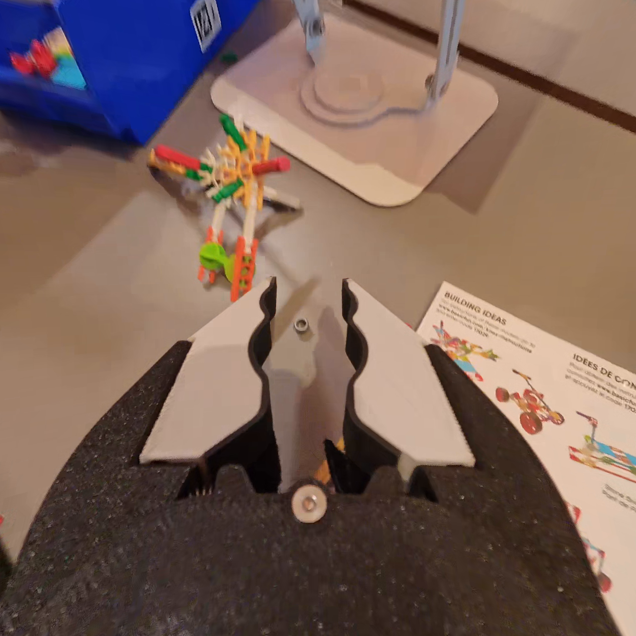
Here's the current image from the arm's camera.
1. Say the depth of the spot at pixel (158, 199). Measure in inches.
9.5 in.
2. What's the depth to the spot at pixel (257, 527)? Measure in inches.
1.9 in.
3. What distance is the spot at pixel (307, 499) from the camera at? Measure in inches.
2.1 in.
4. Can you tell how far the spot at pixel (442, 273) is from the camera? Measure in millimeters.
209 mm.
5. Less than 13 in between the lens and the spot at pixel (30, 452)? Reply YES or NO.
YES.
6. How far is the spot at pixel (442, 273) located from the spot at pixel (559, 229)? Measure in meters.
0.093 m.
